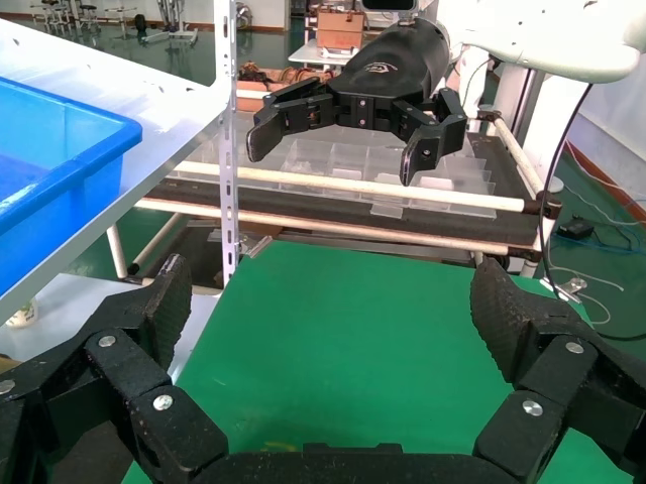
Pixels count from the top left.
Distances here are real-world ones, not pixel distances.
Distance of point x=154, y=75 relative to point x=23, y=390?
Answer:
Roughly 634 mm.
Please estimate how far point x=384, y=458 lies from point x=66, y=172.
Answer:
Approximately 285 mm.
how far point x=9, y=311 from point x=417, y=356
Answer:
Estimated: 521 mm.
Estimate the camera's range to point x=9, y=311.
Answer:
I'd estimate 261 mm.
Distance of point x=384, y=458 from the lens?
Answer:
Depth: 72 mm.
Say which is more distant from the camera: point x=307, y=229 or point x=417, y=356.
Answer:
Point x=307, y=229 sits farther back.
